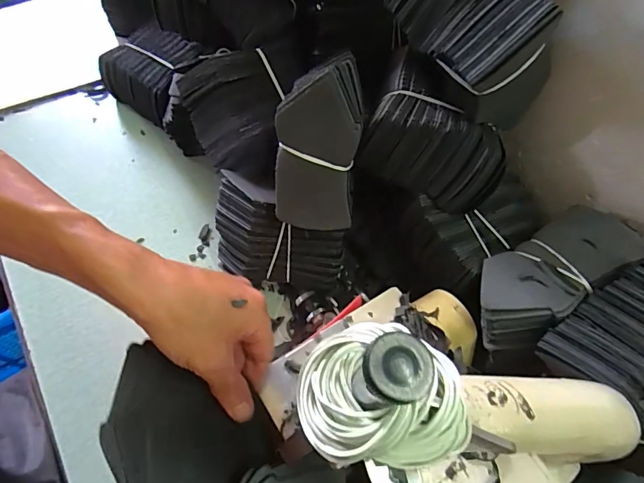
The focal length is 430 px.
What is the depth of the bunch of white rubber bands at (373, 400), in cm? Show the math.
Endpoints: (296, 405), (466, 406)
True size ~ 6.9 cm
Apparent size = sqrt((466 - 296)**2 + (406 - 405)**2) = 170 px
Depth = focal length * true size / apparent size = 430 * 6.9 / 170 = 17.5 cm
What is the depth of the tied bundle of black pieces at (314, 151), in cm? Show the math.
Endpoints: (339, 54), (339, 230)
True size ~ 16.4 cm
Apparent size = 230 - 54 = 176 px
Depth = focal length * true size / apparent size = 430 * 16.4 / 176 = 40.1 cm
